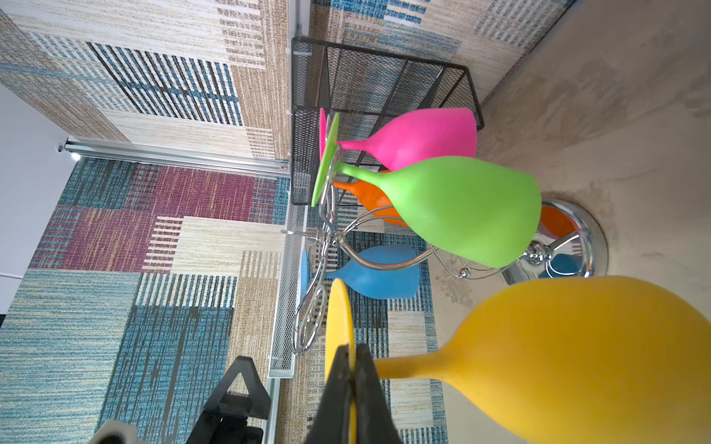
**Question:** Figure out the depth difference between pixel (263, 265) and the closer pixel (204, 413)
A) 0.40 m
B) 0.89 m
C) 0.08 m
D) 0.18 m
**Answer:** A

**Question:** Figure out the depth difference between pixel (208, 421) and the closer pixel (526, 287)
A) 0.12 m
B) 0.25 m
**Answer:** A

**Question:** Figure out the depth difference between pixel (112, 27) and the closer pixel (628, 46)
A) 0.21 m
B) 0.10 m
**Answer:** B

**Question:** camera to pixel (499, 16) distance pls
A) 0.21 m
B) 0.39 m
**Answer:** B

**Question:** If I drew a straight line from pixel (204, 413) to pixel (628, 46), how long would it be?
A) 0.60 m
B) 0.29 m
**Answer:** A

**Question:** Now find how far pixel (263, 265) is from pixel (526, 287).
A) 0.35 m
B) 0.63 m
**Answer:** B

